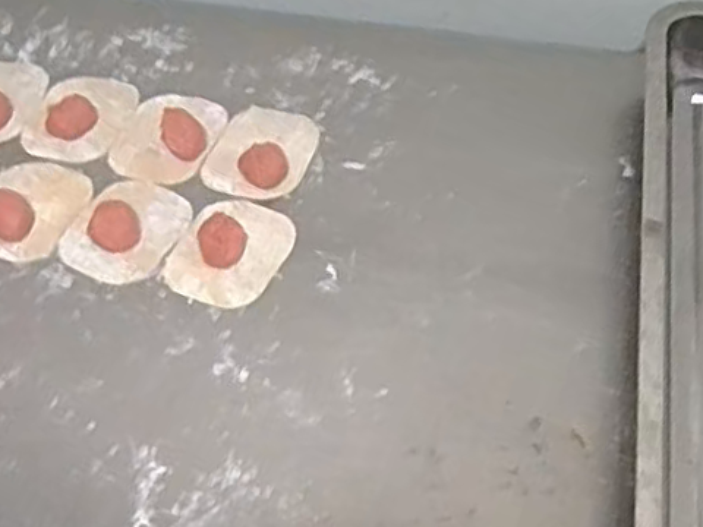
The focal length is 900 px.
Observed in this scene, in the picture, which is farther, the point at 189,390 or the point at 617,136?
the point at 617,136

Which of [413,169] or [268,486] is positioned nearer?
[268,486]

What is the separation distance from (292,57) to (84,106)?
0.165 m

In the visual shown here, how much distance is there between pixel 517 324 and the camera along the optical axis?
576 mm

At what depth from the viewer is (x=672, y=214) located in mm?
610

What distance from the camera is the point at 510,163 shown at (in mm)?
649

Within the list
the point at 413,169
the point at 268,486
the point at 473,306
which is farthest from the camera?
the point at 413,169

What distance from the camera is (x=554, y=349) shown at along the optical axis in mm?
570

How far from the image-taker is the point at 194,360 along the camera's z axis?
22.72 inches

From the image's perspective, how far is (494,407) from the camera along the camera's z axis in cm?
54.7

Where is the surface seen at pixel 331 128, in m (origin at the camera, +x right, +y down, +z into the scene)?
(-0.015, -0.102, 0.675)

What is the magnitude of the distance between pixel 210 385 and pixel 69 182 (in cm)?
19.7

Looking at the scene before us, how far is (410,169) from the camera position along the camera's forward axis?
649mm

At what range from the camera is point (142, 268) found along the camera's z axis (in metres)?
0.613

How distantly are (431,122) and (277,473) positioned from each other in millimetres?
289

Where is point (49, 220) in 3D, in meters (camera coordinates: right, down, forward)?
(-0.212, -0.030, 0.638)

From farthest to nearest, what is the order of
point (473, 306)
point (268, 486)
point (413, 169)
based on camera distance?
point (413, 169), point (473, 306), point (268, 486)

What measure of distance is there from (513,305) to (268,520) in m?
0.206

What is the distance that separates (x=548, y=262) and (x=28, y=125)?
400 millimetres

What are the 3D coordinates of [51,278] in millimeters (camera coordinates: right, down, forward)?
(-203, 10, 616)

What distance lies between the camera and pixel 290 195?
642 millimetres

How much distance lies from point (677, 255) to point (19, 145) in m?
0.483
